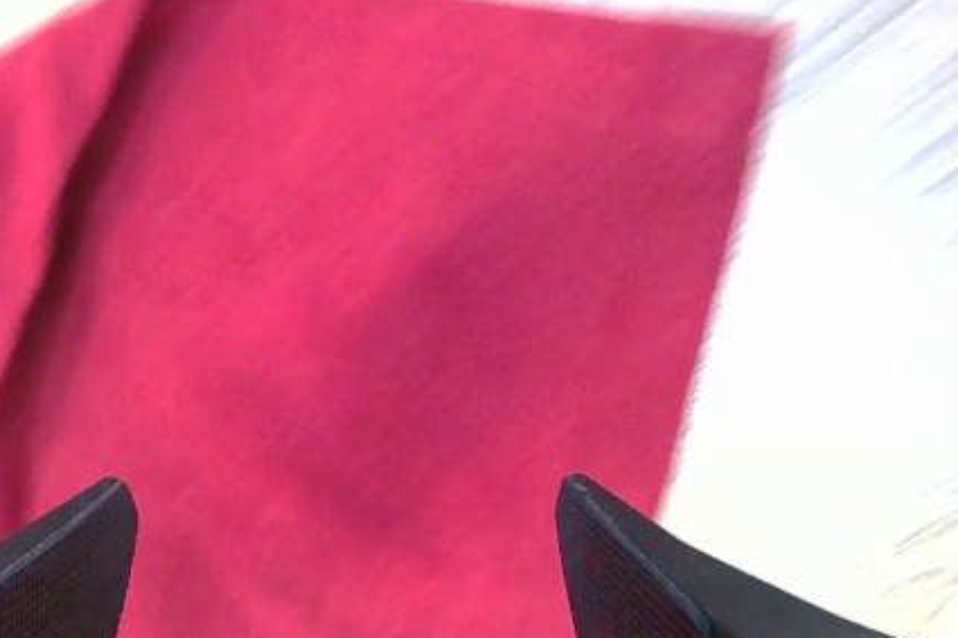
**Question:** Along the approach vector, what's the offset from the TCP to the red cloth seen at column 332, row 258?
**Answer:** 80 millimeters.

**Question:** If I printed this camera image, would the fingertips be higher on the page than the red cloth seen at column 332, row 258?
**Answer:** No.

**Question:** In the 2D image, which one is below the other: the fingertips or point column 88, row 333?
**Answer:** The fingertips.

